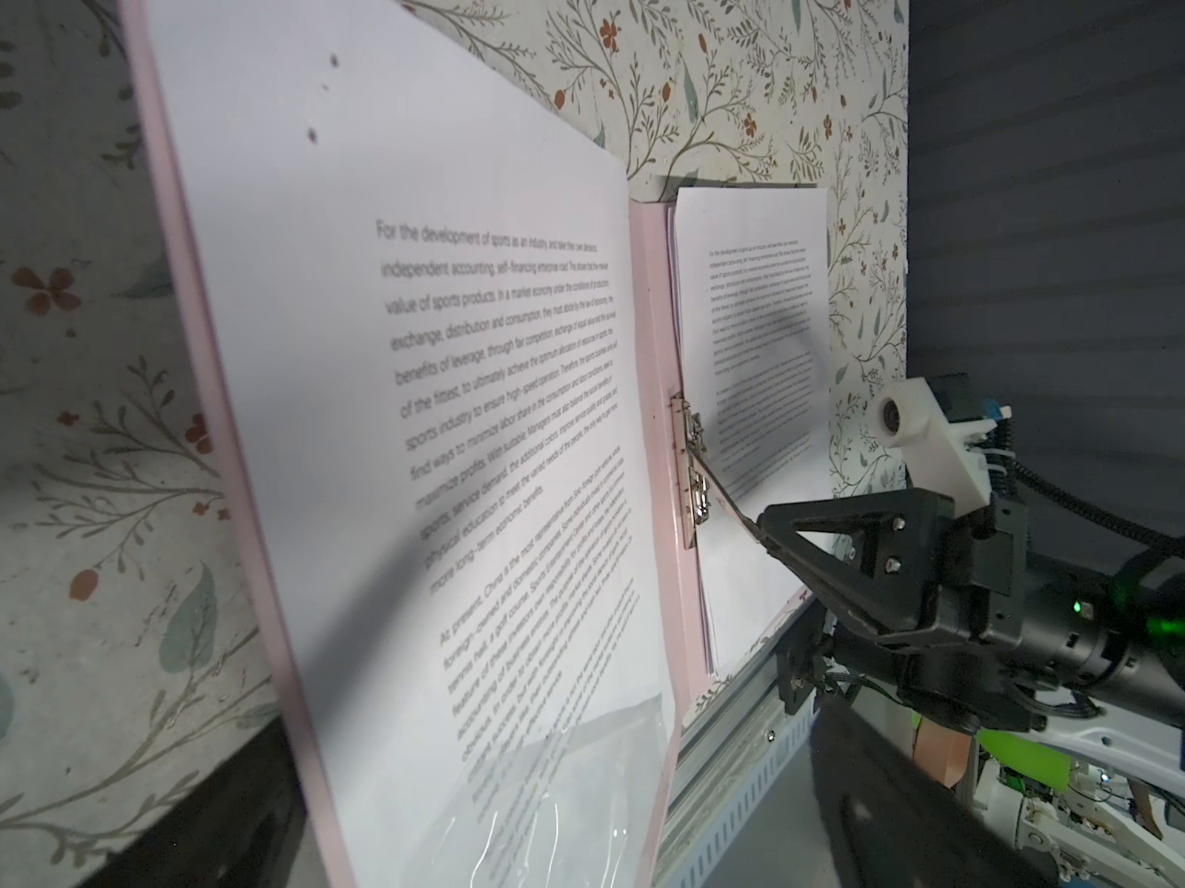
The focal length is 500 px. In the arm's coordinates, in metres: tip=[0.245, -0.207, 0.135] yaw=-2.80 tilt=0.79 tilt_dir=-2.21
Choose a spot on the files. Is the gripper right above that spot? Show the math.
Files: pixel (467, 346)
Where the gripper would land: (442, 647)
Offset right in the picture ≈ 0.008 m
Offset up in the picture ≈ 0.073 m
Picture right, in the arm's axes = (cos(yaw), sin(yaw)) = (cos(-2.80), sin(-2.80)) = (-0.942, -0.335)
Picture up, in the arm's axes = (-sin(yaw), cos(yaw)) = (0.335, -0.942)
Move = offset right × picture right + offset up × picture up = 0.008 × (-0.942, -0.335) + 0.073 × (0.335, -0.942) = (0.017, -0.071) m
Target = tip + move = (0.245, -0.207) + (0.017, -0.071) = (0.262, -0.278) m
Distance to move = √(0.017² + (-0.071)²) = 0.073 m
Lined up (within 0.02 m)? 0.073 ≥ 0.02, so no
